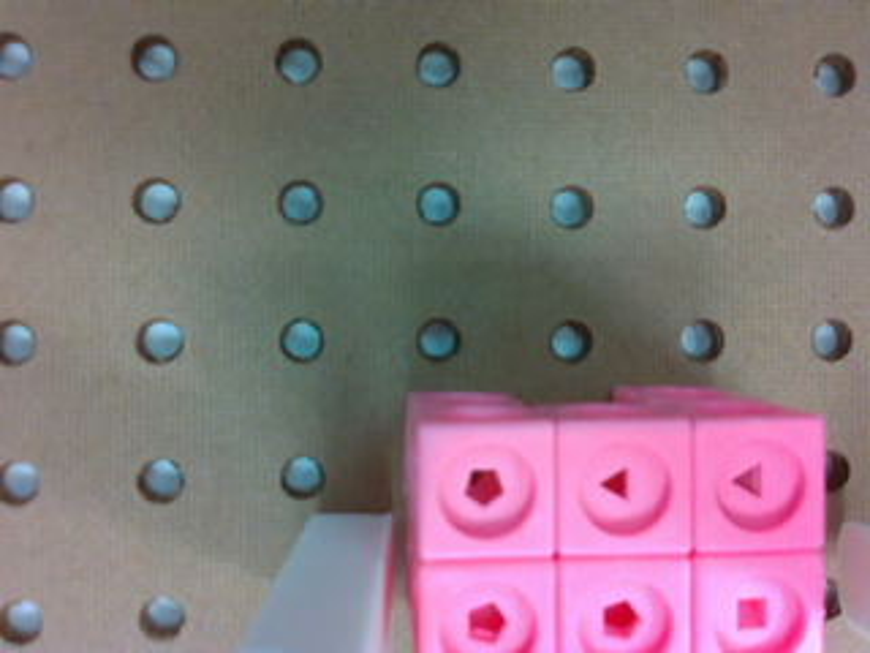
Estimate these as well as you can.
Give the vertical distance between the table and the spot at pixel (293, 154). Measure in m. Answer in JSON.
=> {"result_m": 0.00}
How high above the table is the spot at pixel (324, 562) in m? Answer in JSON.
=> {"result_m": 0.02}
